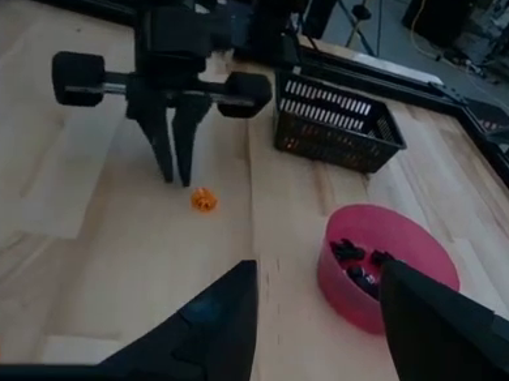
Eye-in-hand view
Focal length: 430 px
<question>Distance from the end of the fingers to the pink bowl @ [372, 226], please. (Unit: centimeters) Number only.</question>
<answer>29.8</answer>
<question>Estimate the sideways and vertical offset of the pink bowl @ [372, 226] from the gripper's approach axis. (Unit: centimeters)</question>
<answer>7.7 right; 10.4 down</answer>
